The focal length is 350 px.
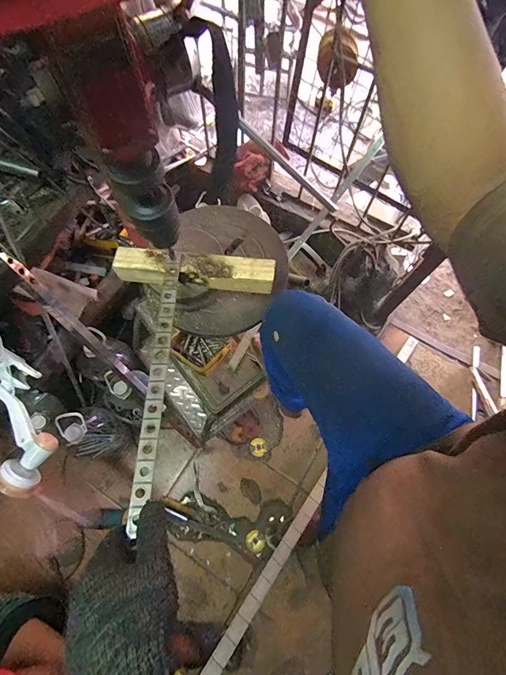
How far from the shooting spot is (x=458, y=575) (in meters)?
0.20

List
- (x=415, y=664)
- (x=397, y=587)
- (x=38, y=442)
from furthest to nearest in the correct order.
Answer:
1. (x=38, y=442)
2. (x=397, y=587)
3. (x=415, y=664)

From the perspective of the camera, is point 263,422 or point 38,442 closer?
point 38,442

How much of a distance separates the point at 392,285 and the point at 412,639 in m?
1.21

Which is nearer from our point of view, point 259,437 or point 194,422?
point 194,422

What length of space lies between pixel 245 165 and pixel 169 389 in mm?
749

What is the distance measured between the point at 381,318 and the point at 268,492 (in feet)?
2.60

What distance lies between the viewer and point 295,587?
3.850ft

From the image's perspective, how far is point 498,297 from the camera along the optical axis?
252mm

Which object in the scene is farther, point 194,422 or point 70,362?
point 194,422

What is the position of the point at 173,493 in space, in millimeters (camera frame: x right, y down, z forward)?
(-282, 553, 1244)

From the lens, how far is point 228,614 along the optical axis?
1107 millimetres

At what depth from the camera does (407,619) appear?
0.21 m

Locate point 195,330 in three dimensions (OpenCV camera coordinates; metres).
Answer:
(-0.092, -0.011, 0.563)

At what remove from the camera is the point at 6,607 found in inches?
35.76

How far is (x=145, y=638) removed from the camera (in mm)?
250

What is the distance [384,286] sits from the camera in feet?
4.24

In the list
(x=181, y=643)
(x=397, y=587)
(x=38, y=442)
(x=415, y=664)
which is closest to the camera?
(x=415, y=664)

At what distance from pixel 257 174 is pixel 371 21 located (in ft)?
2.95

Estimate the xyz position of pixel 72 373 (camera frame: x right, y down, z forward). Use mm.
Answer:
(-542, 108, 1049)

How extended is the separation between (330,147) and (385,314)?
0.64 metres

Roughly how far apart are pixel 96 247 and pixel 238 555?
109.6 cm

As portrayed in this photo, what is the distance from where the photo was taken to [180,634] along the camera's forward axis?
39.98 inches
